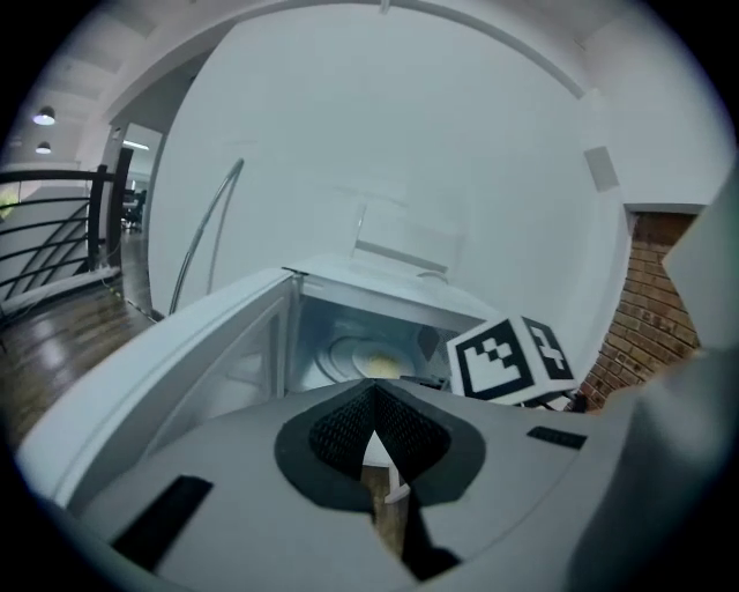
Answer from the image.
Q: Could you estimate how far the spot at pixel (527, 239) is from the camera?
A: 53.9cm
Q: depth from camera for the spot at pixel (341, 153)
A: 48.6cm
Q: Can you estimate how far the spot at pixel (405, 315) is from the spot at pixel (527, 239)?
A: 68.4cm
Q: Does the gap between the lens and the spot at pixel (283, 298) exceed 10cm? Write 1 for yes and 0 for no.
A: 1
